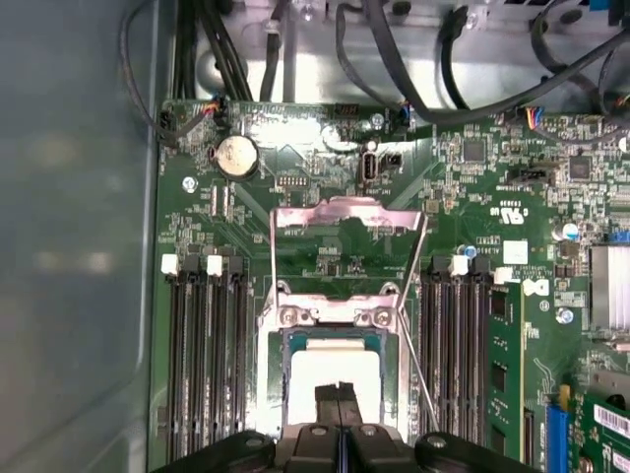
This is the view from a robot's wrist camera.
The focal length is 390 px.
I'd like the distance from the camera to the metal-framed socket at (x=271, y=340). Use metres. The metal-framed socket at (x=271, y=340) has a depth from the camera of 0.193 m.
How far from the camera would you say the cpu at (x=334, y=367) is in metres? The cpu at (x=334, y=367) is at a depth of 0.187 m.
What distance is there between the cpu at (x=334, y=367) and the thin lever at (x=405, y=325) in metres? As the crow flies, the cpu at (x=334, y=367) to the thin lever at (x=405, y=325) is 0.040 m.
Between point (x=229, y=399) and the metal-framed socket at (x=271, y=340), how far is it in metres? From the metal-framed socket at (x=271, y=340) to point (x=229, y=399) it is 0.035 m.
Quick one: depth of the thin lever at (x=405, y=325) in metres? The thin lever at (x=405, y=325) is at a depth of 0.191 m.
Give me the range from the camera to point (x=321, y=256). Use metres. The estimated depth of point (x=321, y=256) from the camera is 0.198 m.
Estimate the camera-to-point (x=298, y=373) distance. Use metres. Seen from the camera, point (x=298, y=373) lies at a depth of 0.186 m.
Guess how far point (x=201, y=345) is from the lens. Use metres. From where the picture was taken, point (x=201, y=345) is about 0.189 m away.
